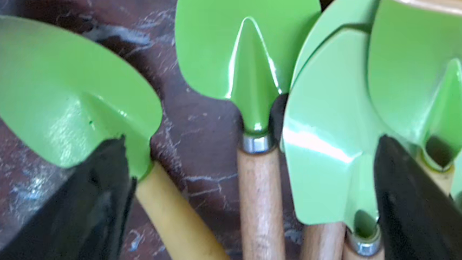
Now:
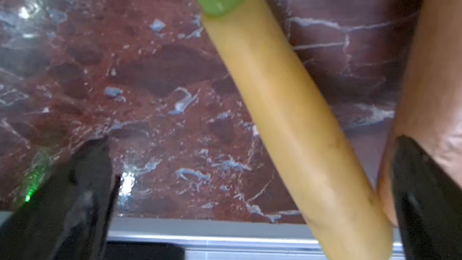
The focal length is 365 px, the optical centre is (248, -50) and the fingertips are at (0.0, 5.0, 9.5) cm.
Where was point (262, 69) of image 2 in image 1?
[161, 208]
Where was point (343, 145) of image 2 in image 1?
[216, 253]
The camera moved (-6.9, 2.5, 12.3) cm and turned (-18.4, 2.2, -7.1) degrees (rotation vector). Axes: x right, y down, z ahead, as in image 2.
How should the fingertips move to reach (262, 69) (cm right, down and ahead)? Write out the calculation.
In image 1: (161, 208)
Lens distortion: small
Corrected for the turn = (161, 208) rotated by (18.4, -2.2, 7.1) degrees = (139, 51)
Parallax in x = 139 − 262 = -123 px
Pixels from centre = 139 − 248 = -109 px
Depth = (focal length × move right − pixels from centre × move ahead) / parallax = (365 × (-6.9) − (-109) × 12.3) / (-123) = (-2518.5 − (-1340.7)) / (-123) = -1177.8 / (-123) = 9.6 cm
Right of the camera ≈ 0.4 cm
Down from the camera ≈ 2.9 cm
From the fingertips = (right, down, depth) − fingertips = (0.4, 2.9, 9.6) − (0.0, 5.0, 9.5) = (0.4, -2.1, 0.1) cm
Would the fingertips close on that exact spot? no
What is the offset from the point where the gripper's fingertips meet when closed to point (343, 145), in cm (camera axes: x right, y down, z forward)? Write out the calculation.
In image 1: (216, 253)
Lens distortion: small
Corrected for the turn = (216, 253) rotated by (18.4, -2.2, 7.1) degrees = (184, 88)
Parallax in x = 184 − 343 = -159 px
Pixels from centre = 184 − 248 = -64 px
Depth = (focal length × move right − pixels from centre × move ahead) / parallax = (365 × (-6.9) − (-64) × 12.3) / (-159) = (-2518.5 − (-787.2)) / (-159) = -1731.3 / (-159) = 10.9 cm
Right of the camera ≈ 2.8 cm
Down from the camera ≈ 5.5 cm
From the fingertips = (right, down, depth) − fingertips = (2.8, 5.5, 10.9) − (0.0, 5.0, 9.5) = (2.8, 0.5, 1.4) cm
Would the fingertips close on that exact spot? maybe
